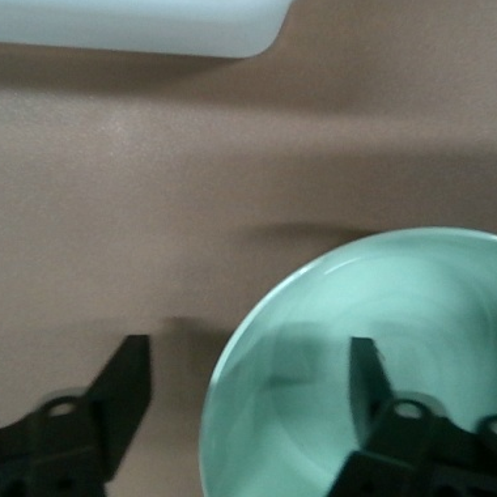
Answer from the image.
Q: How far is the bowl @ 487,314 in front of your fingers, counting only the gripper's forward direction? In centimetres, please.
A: I'd say 0.6 cm.
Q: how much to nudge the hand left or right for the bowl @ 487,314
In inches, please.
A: Should be 3.1 in right.
